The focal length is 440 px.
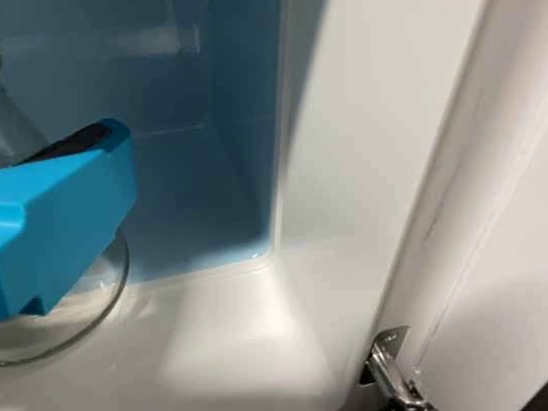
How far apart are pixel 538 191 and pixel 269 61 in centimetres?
12.7

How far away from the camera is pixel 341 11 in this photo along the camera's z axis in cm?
13.3

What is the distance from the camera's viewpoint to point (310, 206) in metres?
0.175

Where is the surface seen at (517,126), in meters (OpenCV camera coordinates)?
(0.049, -0.016, 0.093)

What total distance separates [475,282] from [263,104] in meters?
0.126

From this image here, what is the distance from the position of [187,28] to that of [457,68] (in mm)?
196

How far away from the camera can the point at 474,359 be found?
0.123 metres

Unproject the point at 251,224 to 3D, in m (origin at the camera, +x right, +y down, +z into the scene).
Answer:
(-0.012, 0.010, 0.224)

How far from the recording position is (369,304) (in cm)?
14.3

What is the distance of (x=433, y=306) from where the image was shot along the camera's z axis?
0.130 meters

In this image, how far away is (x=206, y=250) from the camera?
0.211 meters

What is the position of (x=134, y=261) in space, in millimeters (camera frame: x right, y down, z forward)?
(-65, 26, 204)

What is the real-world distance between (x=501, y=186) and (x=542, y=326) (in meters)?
0.032

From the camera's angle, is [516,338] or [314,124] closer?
[516,338]

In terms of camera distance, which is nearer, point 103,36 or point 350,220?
point 350,220

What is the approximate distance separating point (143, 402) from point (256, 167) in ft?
0.400

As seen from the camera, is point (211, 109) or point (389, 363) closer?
point (389, 363)

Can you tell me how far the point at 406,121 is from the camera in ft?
0.362

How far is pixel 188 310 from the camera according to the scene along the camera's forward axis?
0.189 meters

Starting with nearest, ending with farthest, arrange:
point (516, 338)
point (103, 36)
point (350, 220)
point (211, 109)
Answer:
point (516, 338)
point (350, 220)
point (103, 36)
point (211, 109)

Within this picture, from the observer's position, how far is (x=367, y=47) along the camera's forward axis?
123 millimetres

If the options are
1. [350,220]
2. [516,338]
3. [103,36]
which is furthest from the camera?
[103,36]

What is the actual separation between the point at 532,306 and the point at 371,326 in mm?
52
